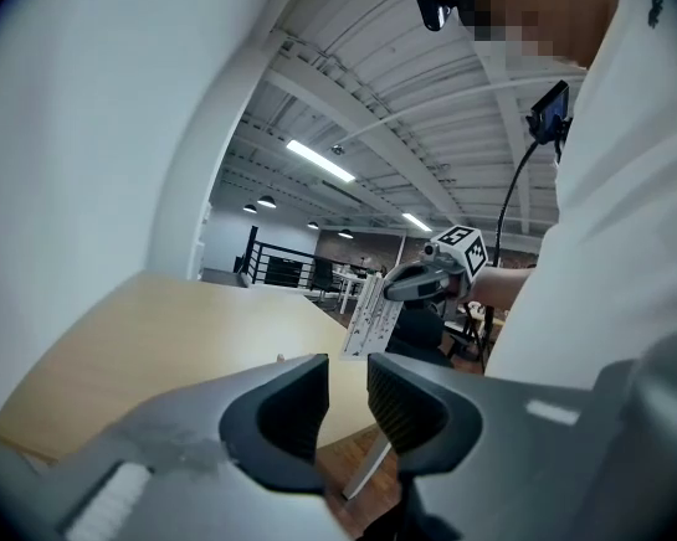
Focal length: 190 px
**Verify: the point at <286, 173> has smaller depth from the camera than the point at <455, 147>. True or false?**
false

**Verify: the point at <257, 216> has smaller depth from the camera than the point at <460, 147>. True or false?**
false

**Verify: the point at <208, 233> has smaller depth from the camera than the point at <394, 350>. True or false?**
false

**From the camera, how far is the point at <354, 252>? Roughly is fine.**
~5.3 meters

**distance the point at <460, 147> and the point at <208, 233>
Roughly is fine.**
~6.0 meters

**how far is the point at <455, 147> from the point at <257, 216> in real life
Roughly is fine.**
~4.9 meters

